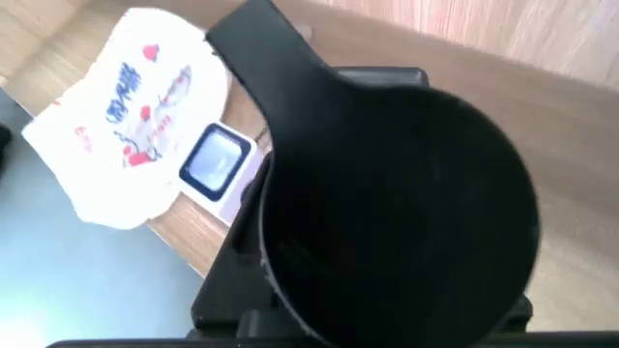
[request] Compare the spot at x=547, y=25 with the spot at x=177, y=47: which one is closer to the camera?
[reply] the spot at x=547, y=25
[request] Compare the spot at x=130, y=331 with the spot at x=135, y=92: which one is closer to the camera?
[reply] the spot at x=135, y=92
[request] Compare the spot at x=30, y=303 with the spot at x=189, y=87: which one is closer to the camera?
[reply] the spot at x=189, y=87
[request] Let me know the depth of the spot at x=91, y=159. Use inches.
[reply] around 20.1 in
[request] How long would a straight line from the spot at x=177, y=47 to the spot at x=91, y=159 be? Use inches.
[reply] around 9.4 in
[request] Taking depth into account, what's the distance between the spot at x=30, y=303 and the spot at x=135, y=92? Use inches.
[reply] around 50.4 in
